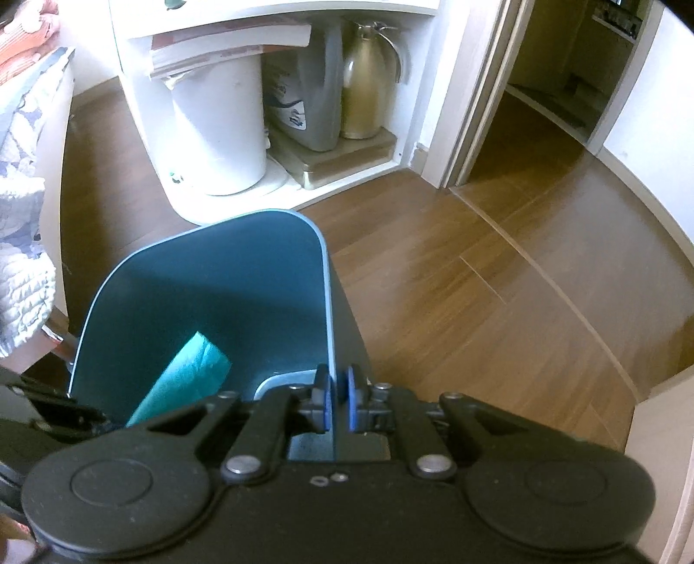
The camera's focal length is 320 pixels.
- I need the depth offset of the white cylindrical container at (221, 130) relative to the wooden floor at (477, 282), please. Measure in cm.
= -9.2
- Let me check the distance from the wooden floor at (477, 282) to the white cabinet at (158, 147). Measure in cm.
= 72.8
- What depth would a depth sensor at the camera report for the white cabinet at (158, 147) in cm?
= 56.8
